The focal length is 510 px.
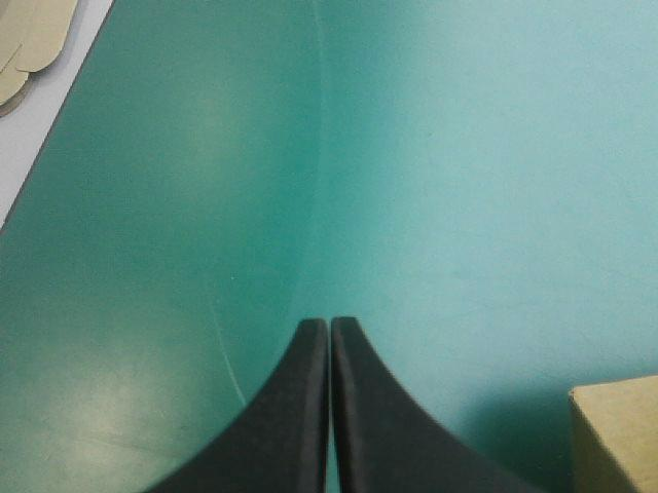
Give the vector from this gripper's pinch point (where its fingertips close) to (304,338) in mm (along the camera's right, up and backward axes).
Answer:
(-6, 7, 16)

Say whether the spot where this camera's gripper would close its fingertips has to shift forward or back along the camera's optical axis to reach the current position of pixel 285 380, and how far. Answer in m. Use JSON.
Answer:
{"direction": "back", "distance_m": 0.032}

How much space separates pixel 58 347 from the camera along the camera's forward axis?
301 mm

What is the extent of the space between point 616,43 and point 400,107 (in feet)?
0.558

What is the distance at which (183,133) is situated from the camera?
34.7cm

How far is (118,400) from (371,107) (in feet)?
0.802

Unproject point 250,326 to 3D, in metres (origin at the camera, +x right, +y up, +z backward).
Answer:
(-0.045, -0.064, -0.306)

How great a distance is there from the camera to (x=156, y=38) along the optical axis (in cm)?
37.0

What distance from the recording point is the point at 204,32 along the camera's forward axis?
0.373 meters

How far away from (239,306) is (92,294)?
89 mm

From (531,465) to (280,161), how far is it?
235 mm

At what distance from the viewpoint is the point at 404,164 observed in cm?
34.2

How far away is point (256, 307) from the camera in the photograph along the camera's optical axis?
1.017 ft

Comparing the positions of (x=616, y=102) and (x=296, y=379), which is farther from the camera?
(x=616, y=102)

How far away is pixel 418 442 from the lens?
2.72 inches

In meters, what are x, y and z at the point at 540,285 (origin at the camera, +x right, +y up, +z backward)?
(0.133, -0.040, -0.318)

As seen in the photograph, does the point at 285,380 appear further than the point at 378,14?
No

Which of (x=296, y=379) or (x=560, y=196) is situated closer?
(x=296, y=379)

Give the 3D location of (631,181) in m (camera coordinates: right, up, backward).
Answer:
(0.203, 0.026, -0.342)

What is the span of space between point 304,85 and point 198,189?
105mm

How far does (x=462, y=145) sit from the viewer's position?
348mm

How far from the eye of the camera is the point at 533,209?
33.4 centimetres

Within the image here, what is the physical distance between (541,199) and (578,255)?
42 millimetres

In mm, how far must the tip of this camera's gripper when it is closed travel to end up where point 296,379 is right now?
33

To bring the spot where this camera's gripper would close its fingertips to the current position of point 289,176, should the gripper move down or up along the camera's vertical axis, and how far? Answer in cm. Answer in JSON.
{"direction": "up", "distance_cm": 6.1}
